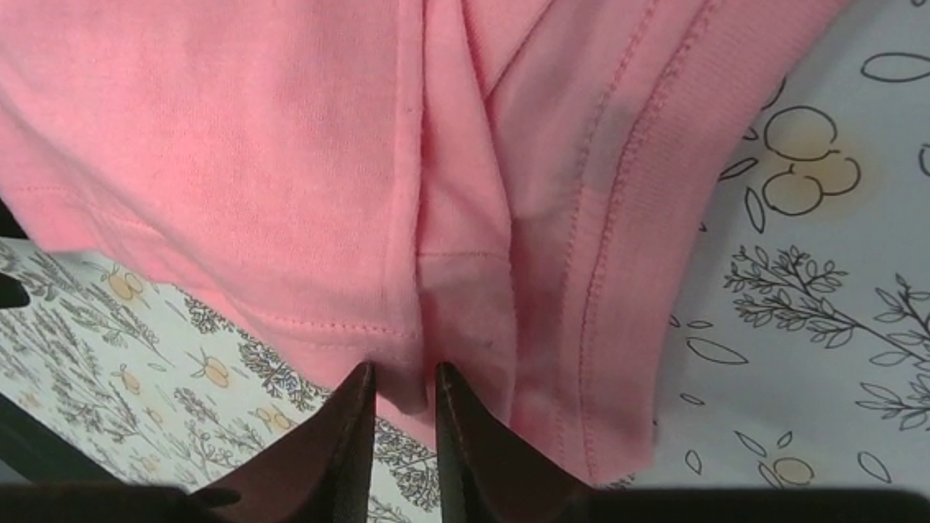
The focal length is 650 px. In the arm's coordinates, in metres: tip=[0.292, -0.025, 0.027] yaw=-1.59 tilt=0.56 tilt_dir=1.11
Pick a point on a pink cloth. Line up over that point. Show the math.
Pink cloth: pixel (414, 129)
Spot straight below the gripper: (403, 376)
Gap right in the image ≈ 0.001 m
Gap up in the image ≈ 0.059 m
Image right, in the arm's axes = (cos(yaw), sin(yaw)) = (cos(-1.59), sin(-1.59)) = (-0.019, -1.000)
Image up, in the arm's axes = (-sin(yaw), cos(yaw)) = (1.000, -0.019)
Move = gap right × image right + gap up × image up = 0.001 × (-0.019, -1.000) + 0.059 × (1.000, -0.019) = (0.059, -0.002) m
Target = tip + move = (0.292, -0.025) + (0.059, -0.002) = (0.351, -0.027) m
Length of the move = √(0.059² + (-0.002)²) = 0.059 m
Already lined up (within 0.02 m)? 0.059 ≥ 0.02, so no
